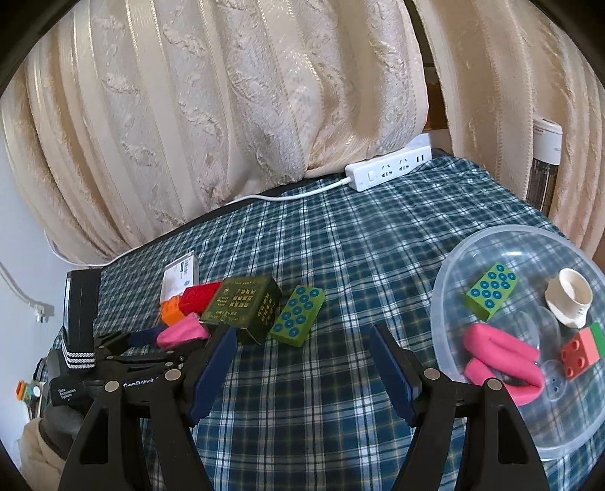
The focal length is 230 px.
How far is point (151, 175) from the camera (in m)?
0.429
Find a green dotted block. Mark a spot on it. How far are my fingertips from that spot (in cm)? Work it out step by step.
Where the fingertips would meet: at (306, 330), depth ≈ 12.9 cm
Green dotted block: at (295, 321), depth ≈ 20.6 cm
Ahead = object depth − fingertip depth = 20.6 − 12.9 = 7.7 cm
Right of the fingertips ≈ -0.9 cm
Down from the fingertips ≈ 1.3 cm
Distance = √(ahead² + right² + down²) = √(7.7² + (-0.9)² + 1.3²) = 7.9 cm
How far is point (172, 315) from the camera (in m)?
0.263
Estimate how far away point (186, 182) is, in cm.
45.8
